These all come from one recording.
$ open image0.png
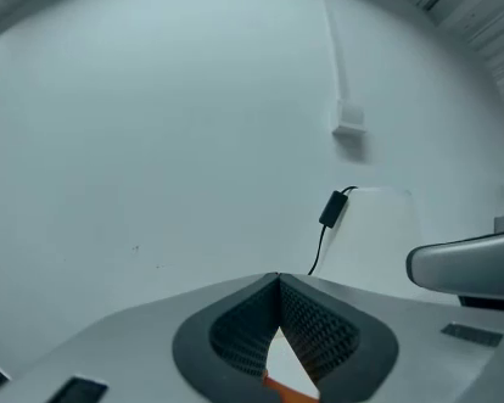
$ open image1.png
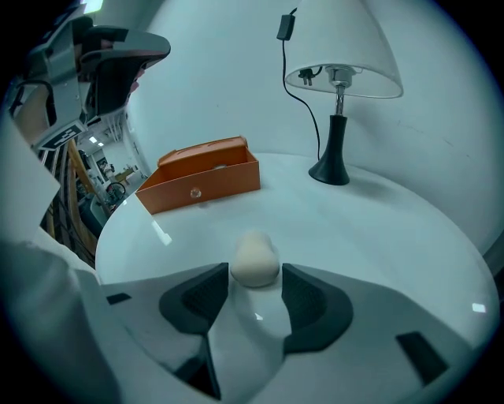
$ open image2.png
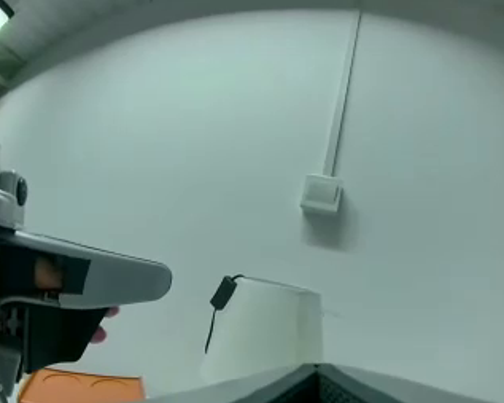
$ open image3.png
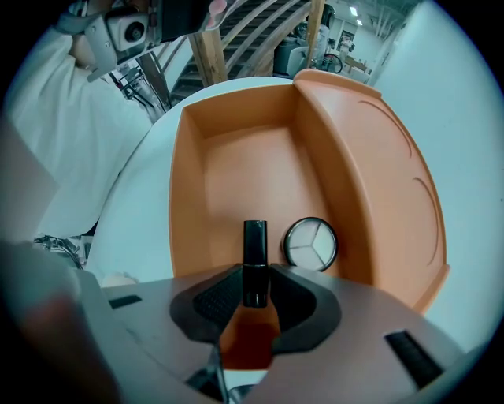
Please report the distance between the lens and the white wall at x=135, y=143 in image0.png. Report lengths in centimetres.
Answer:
42.8 centimeters
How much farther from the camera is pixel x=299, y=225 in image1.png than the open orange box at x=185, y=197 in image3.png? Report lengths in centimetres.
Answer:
6.5 centimeters
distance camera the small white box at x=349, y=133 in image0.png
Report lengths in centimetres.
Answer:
42.3 centimeters
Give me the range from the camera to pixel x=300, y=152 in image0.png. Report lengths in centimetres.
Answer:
44.0 centimeters
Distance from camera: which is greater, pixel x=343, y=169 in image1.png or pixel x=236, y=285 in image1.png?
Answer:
pixel x=343, y=169 in image1.png
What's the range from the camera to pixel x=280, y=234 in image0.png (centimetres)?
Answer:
42.5 centimeters
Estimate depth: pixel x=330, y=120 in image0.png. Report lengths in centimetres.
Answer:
44.9 centimeters
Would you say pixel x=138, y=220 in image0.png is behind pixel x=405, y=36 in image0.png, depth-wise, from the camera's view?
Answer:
no
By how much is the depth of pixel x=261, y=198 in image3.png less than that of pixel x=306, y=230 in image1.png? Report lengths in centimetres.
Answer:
2.9 centimeters
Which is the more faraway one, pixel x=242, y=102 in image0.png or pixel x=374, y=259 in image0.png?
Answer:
pixel x=242, y=102 in image0.png
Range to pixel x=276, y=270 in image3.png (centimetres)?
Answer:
9.2 centimeters
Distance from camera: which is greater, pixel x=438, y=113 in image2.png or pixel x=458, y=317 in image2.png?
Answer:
pixel x=438, y=113 in image2.png
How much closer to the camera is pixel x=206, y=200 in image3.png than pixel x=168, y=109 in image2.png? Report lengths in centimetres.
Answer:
69.9 centimeters
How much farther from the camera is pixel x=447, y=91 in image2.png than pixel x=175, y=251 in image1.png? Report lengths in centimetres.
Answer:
40.6 centimeters
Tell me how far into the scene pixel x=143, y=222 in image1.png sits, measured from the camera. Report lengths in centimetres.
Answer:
19.2 centimeters
